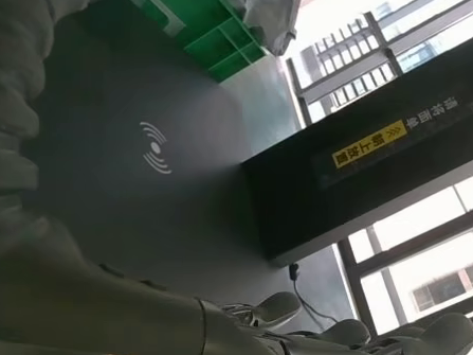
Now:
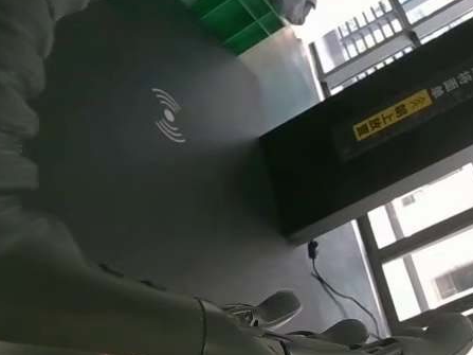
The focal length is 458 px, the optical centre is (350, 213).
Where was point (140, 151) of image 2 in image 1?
[128, 185]
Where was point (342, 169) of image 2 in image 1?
[322, 195]
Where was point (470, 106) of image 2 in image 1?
[443, 136]
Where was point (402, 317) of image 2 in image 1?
[381, 331]
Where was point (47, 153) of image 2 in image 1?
[42, 193]
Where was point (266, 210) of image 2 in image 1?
[248, 235]
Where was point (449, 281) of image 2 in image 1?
[427, 293]
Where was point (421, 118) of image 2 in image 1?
[398, 147]
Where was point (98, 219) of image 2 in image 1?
[91, 255]
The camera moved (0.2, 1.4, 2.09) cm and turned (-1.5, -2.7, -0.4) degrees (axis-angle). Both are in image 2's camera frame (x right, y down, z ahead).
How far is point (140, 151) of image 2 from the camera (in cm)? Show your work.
Match in image 1: (128, 185)
Lens distortion: small
Corrected for the turn = (128, 185) rotated by (1.5, 2.7, 0.4) degrees = (154, 172)
Shift in y = 172 - 151 = 21 px
Pixels from centre = 172 - 213 = -41 px
Depth = (focal length · move down - pixels from centre · move ahead) / shift = (458 · 1.4 - (-41) · 2.09) / 21 = (641.2 - (-85.69)) / 21 = 726.89 / 21 = 34.6 cm
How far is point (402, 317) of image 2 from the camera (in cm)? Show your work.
Match in image 1: (381, 331)
Lens distortion: small
Corrected for the turn = (381, 331) rotated by (1.5, 2.7, 0.4) degrees = (402, 319)
Shift in y = 319 - 317 = 2 px, too small to triangulate
Estimated depth ≈ 340.7 cm
